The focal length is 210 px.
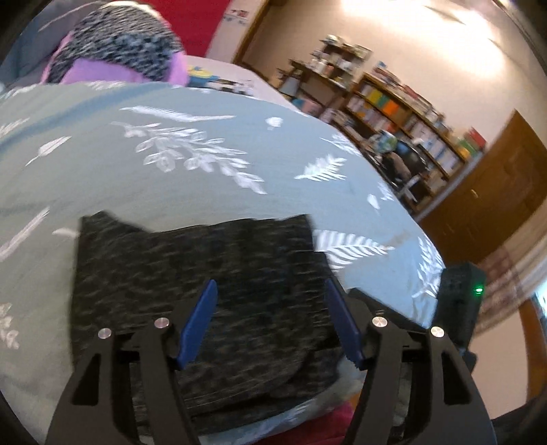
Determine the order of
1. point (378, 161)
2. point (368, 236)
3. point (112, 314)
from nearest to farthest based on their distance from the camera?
point (112, 314)
point (368, 236)
point (378, 161)

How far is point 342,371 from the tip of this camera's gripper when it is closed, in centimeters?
20.2

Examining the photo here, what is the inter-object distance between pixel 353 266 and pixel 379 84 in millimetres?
2515

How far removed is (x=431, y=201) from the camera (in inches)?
66.41

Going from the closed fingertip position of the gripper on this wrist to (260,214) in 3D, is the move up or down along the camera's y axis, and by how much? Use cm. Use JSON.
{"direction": "up", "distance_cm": 5.6}

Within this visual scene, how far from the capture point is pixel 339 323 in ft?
0.295

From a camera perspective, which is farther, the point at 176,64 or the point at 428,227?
the point at 428,227

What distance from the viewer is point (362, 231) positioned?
470 mm

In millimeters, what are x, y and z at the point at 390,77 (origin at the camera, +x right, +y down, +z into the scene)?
(1377, -1710, 1658)

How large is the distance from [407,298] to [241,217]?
15.81 inches

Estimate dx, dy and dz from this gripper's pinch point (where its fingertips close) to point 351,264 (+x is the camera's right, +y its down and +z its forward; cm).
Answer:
(15.2, 3.7, 24.1)

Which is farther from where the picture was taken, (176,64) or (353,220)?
(176,64)

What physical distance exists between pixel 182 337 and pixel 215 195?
29.1cm

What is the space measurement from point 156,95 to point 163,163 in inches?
11.58

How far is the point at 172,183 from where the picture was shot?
12.23 inches

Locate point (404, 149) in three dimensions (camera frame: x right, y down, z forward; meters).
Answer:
(1.251, -0.719, 1.577)

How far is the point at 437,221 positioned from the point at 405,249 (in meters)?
1.855

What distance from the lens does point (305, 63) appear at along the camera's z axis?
2.587m

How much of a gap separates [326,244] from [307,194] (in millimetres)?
136

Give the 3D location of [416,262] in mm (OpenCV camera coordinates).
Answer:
(416, 103, 489)

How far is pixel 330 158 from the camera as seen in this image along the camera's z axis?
0.669 m

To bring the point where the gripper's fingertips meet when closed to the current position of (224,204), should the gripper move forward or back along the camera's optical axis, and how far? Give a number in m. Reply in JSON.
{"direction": "forward", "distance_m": 0.204}

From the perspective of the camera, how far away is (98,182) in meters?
0.235

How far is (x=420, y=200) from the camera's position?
5.908 feet

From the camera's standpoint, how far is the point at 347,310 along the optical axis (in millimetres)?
85

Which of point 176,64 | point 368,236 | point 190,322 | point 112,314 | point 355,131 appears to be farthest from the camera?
point 355,131

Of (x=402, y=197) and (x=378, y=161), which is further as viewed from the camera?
(x=402, y=197)
